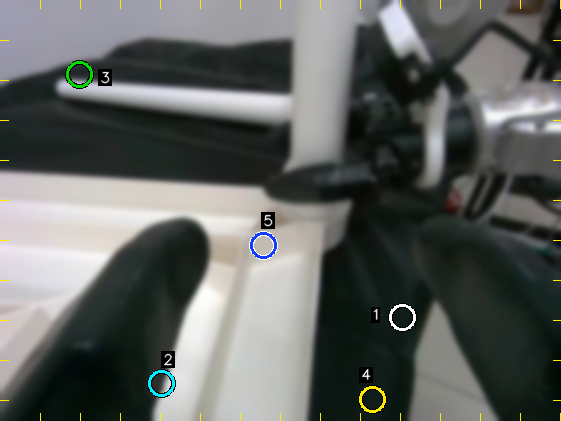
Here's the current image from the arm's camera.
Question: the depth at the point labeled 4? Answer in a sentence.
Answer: The range from the camera to the point labeled 4 is 20.3 cm.

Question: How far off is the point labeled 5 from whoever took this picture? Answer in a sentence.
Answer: From the viewpoint of this photo, the point labeled 5 is 25.7 cm away.

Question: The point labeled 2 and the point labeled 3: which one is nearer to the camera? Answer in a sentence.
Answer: Checking the point labeled 2 against the point labeled 3, the one with less depth is the point labeled 2.

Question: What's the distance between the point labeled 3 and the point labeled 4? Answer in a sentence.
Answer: The distance separating the point labeled 3 and the point labeled 4 is roughly 58.5 cm.

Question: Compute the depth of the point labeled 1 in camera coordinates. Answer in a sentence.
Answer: The depth of the point labeled 1 is 24.8 cm.

